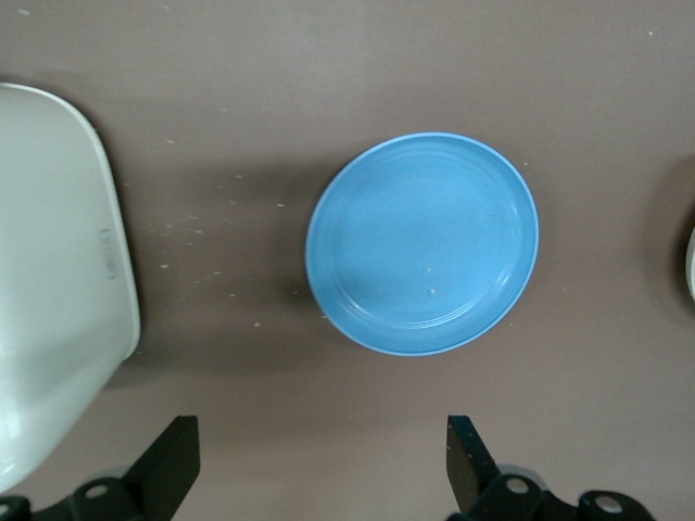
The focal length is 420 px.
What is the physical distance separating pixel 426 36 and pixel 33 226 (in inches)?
11.47

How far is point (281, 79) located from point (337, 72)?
4.3 cm

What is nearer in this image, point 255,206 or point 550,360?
point 255,206

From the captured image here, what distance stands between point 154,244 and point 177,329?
0.083m

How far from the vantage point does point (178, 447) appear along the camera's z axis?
0.134m

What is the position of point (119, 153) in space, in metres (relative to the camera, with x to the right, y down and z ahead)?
(-0.181, -0.087, 0.327)

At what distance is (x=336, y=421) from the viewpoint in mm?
442

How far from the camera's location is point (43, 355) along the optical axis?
0.236 meters

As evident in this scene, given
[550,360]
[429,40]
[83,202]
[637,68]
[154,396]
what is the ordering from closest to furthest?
[83,202]
[429,40]
[637,68]
[154,396]
[550,360]

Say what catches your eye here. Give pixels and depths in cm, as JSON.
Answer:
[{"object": "blue plate", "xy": [424, 244], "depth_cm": 37.5}, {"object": "white toaster", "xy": [54, 272], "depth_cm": 24.7}]

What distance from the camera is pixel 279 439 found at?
44.4cm

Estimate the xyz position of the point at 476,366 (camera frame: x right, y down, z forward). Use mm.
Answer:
(129, 104, 433)

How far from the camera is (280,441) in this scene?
0.445 m

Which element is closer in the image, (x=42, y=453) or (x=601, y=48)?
(x=42, y=453)

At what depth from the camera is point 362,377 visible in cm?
42.4

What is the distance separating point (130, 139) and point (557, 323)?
0.423m

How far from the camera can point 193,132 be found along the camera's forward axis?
1.072 feet

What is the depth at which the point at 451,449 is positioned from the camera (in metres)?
0.144
